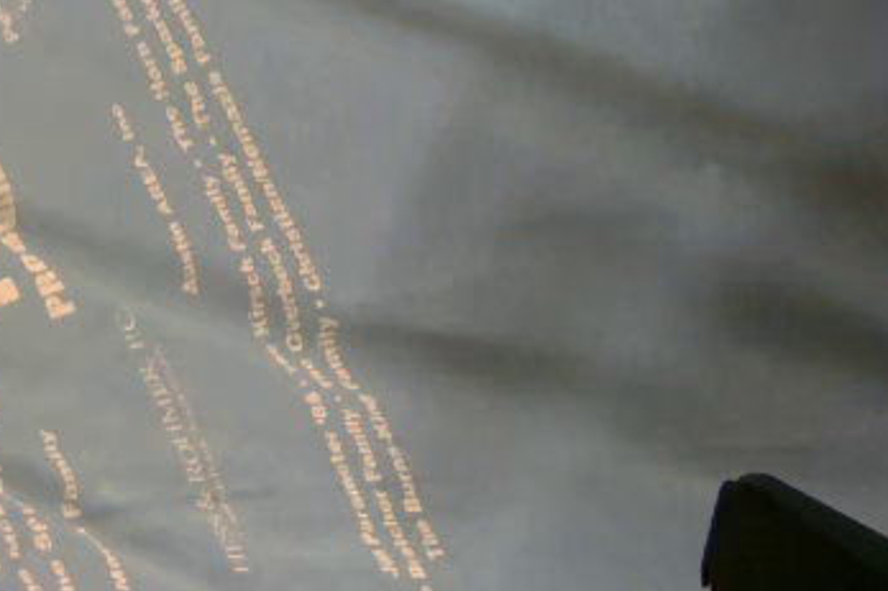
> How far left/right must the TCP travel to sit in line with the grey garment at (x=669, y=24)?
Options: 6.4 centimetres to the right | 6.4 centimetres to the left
6.4 centimetres to the right
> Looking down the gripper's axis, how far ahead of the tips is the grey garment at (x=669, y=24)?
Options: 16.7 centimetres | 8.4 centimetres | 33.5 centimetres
8.4 centimetres
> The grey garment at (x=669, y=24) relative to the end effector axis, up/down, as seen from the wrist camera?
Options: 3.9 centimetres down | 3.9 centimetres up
3.9 centimetres up
